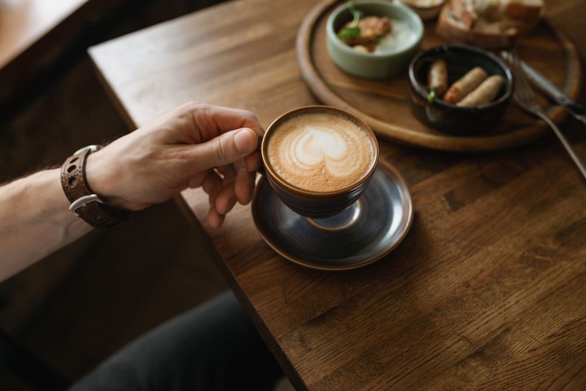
**Question:** how wide would u say the brown ceramic cup at (317, 198) is
Measure in inches.
**Answer:** That'd be about 3.6in.

**Question:** How wide is the black ceramic bowl at (455, 71) from the gripper's point of view (inches)?
**Answer:** About 4.1in, judging by the image.

**Question:** What width must the gripper clear to close on the cappuccino cup at (319, 159) (inches)?
**Answer:** My estimate is 3.7in.

**Question:** Compare the black ceramic bowl at (455, 71) with the cappuccino cup at (319, 159): which one is closer to the camera?
**Answer:** The cappuccino cup is in front.

**Question:** how big is the blue glazed saucer at (341, 228) lengthwise
Measure in inches.
**Answer:** It measures roughly 5.4in.

